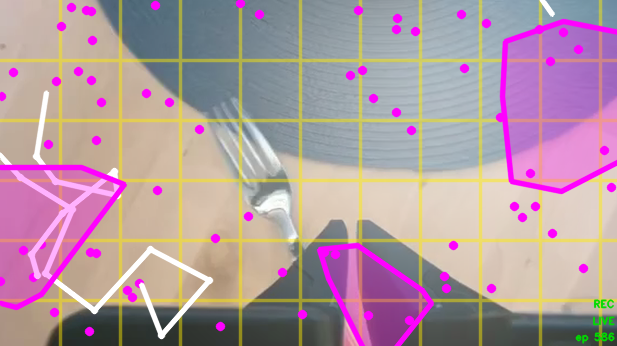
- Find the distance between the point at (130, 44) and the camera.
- Approximately 0.203 meters
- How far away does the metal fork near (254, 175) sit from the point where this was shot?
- Approximately 0.201 meters
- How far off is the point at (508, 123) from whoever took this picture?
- Approximately 0.197 meters
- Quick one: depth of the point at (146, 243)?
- Approximately 0.197 meters
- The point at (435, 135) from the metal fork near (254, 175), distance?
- Approximately 0.104 meters
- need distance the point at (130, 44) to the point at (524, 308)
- Approximately 0.271 meters
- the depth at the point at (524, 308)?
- Approximately 0.196 meters
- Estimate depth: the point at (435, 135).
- Approximately 0.198 meters
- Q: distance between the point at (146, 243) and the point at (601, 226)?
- Approximately 0.257 meters
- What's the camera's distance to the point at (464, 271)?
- Approximately 0.198 meters
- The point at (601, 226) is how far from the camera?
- Approximately 0.199 meters
